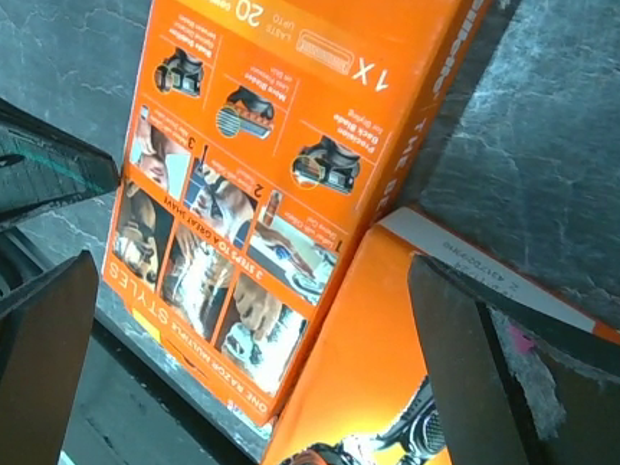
The picture puts the spot at x=439, y=385 at a depth of 5.3 in.
The spot at x=360, y=226 and the spot at x=23, y=413 sit about 3.9 in from each other.
Measured point to point, the spot at x=587, y=149 and the spot at x=439, y=385 are 2.8 in apart.
A straight line from the spot at x=415, y=105 to the spot at x=6, y=124 would be 5.5 in long.
Measured from the camera, the farther of the spot at x=599, y=141 and the spot at x=23, y=413 is the spot at x=599, y=141.
Comparing the spot at x=6, y=124 and the spot at x=415, y=105, the smaller distance from the camera belongs to the spot at x=415, y=105.
